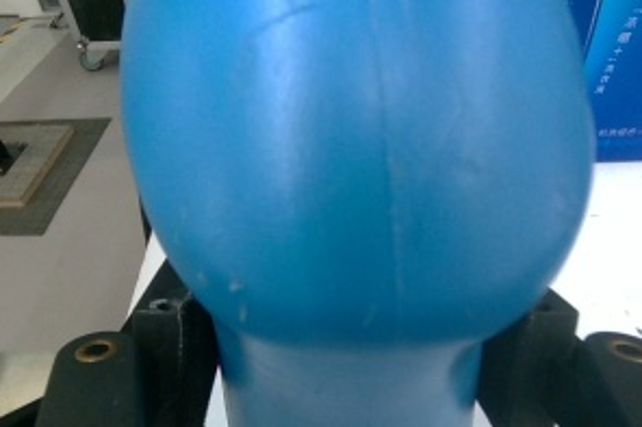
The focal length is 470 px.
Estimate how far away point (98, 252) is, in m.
1.253
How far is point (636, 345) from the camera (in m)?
0.069
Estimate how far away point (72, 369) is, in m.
0.064
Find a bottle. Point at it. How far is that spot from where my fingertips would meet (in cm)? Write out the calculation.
Where the fingertips would meet: at (324, 267), depth ≈ 11.2 cm
Bottle: at (350, 165), depth ≈ 4.7 cm
Forward = object depth - fingertip depth = 4.7 - 11.2 = -6.5 cm
Right of the fingertips ≈ -0.3 cm
Down from the fingertips ≈ -1.4 cm
Distance = √(forward² + right² + down²) = √((-6.5)² + (-0.3)² + (-1.4)²) = 6.7 cm
